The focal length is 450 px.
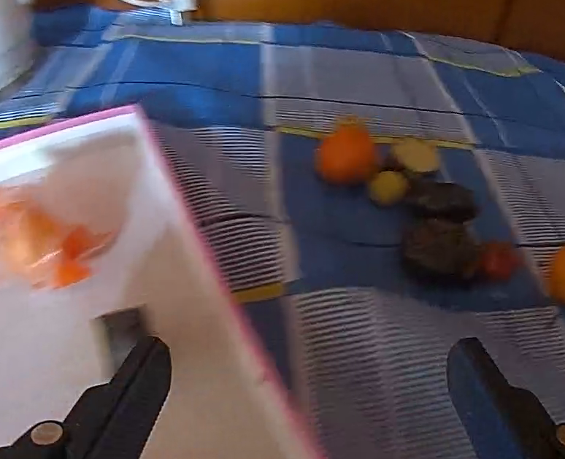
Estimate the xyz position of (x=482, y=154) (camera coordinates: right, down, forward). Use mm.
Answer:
(165, -62, 343)

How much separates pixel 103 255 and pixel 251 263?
83 mm

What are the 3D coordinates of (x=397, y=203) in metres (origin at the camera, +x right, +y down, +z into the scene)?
(0.075, -0.017, 0.288)

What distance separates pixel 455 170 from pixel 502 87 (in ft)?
0.62

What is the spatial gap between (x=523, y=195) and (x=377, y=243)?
14.4 centimetres

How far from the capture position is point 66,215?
25.2 centimetres

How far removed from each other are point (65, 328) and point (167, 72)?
244mm

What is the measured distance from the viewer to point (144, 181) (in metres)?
0.27

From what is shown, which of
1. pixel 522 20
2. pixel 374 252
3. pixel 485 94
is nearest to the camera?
pixel 374 252

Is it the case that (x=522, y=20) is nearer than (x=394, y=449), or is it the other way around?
(x=394, y=449)

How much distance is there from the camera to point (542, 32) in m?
0.52

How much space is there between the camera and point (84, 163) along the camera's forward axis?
0.28 meters

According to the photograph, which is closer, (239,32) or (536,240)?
(536,240)

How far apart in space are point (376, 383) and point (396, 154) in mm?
161

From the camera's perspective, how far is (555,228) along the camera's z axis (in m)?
0.29

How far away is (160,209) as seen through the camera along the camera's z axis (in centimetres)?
25.8

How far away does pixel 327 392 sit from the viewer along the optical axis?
196 millimetres

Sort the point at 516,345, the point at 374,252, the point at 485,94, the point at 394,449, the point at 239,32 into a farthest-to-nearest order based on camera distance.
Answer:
the point at 239,32, the point at 485,94, the point at 374,252, the point at 516,345, the point at 394,449

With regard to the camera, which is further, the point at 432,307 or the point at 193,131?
the point at 193,131

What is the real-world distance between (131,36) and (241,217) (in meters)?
0.29

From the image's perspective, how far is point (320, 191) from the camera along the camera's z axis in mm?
294

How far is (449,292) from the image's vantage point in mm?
247

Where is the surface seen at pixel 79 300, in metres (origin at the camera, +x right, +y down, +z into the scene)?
(-0.106, 0.037, 0.214)
